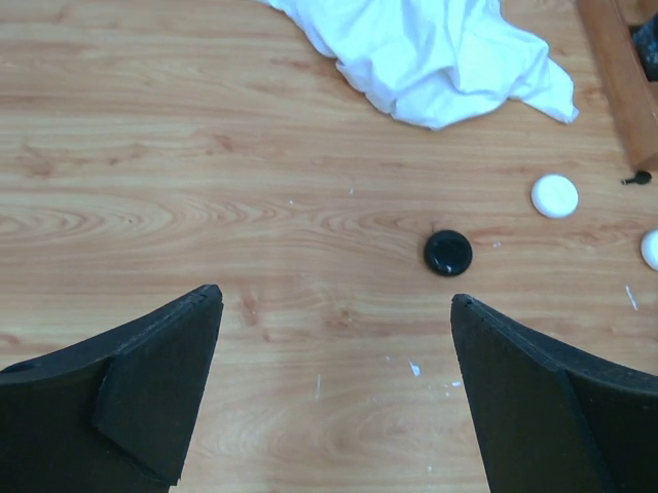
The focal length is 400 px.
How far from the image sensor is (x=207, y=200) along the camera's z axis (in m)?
0.410

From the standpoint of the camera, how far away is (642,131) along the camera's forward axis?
1.493 ft

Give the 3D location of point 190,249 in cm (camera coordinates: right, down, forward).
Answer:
(-14.2, -0.1, 39.5)

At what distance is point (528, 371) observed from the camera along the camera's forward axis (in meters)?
0.087

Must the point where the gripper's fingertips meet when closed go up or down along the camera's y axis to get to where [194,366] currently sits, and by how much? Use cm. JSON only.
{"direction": "down", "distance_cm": 1.8}

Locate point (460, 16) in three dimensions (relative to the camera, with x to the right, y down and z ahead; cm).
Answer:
(13.3, -25.0, 42.5)

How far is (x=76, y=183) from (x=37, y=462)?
412 millimetres

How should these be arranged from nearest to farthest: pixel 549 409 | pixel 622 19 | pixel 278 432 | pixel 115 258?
pixel 549 409
pixel 278 432
pixel 115 258
pixel 622 19

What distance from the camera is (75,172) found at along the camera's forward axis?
0.405 m

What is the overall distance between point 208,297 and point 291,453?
0.270 m

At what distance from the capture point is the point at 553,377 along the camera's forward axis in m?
0.078

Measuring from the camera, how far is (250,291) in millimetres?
389

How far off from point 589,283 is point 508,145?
178mm

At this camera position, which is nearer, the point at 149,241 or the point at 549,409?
the point at 549,409

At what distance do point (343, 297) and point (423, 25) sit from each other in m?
0.291

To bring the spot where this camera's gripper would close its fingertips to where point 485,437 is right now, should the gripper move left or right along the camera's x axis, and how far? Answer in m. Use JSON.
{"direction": "right", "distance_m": 0.043}

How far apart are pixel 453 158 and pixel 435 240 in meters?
0.111

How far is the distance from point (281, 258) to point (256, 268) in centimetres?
2.6

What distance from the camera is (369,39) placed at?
42.3 cm

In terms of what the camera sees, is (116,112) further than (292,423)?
Yes

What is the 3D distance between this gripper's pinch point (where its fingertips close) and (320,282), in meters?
0.249

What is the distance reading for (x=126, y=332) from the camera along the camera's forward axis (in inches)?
3.91

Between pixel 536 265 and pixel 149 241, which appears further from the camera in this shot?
pixel 536 265

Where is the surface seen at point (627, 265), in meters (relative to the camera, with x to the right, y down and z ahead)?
(0.322, 0.017, 0.437)

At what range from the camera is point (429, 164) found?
1.468 ft

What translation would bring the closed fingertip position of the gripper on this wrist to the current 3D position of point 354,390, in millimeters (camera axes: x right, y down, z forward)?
(18, 112, 223)

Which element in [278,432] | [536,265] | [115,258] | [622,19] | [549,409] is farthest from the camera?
[622,19]
